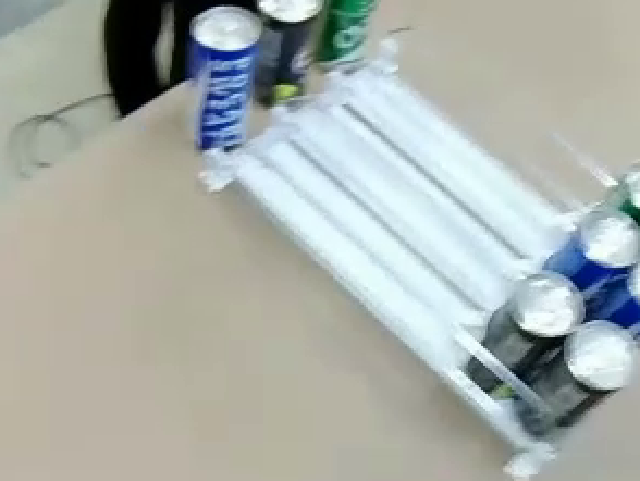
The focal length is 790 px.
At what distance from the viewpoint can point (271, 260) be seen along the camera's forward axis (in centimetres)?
66.3

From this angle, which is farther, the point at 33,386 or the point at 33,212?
the point at 33,212

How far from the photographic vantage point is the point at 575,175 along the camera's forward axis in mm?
777

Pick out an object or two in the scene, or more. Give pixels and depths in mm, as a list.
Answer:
- rack (386, 210): 703 mm

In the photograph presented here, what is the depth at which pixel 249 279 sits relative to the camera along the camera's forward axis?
0.65 m

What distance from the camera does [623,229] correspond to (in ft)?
1.84

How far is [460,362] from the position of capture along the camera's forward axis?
0.63m

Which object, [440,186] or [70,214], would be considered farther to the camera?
[440,186]

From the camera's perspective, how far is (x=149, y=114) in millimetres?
726

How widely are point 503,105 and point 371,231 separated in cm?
23.4

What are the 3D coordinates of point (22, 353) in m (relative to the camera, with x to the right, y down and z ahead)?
(-0.233, 0.085, 0.582)

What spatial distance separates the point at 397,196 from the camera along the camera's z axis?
2.339 ft

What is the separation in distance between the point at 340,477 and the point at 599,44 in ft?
2.04

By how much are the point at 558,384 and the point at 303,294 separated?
0.729 feet

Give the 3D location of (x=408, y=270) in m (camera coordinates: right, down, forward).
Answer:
(0.075, 0.026, 0.673)

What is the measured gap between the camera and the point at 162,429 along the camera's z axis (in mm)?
571

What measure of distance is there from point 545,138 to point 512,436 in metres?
0.33

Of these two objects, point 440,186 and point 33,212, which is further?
point 440,186
